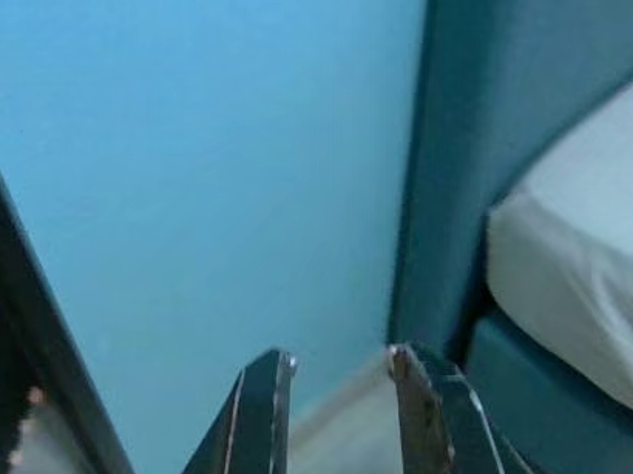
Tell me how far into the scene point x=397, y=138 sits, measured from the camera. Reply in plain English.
Somewhere near 0.686m.
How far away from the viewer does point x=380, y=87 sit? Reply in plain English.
Roughly 0.617m from the viewpoint.
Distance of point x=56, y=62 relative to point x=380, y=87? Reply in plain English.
The distance is about 0.318m.
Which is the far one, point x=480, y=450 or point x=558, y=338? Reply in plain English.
Point x=558, y=338 sits farther back.
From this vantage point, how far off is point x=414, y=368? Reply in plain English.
Its depth is about 0.098m.
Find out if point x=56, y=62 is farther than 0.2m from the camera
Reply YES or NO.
YES
